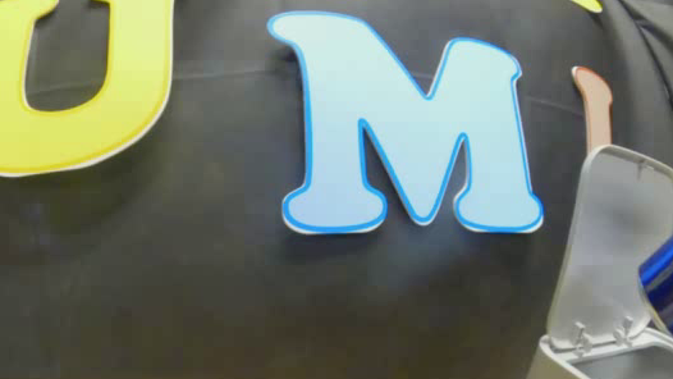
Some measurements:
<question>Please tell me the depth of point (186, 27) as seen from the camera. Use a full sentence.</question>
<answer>From the lens, point (186, 27) is about 449 mm away.</answer>
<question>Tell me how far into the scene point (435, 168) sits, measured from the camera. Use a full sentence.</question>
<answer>The depth of point (435, 168) is 532 mm.</answer>
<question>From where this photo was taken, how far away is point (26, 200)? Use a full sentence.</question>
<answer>The distance from the camera to point (26, 200) is 376 mm.</answer>
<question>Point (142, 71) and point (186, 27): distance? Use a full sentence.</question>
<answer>The distance from point (142, 71) to point (186, 27) is 86 mm.</answer>
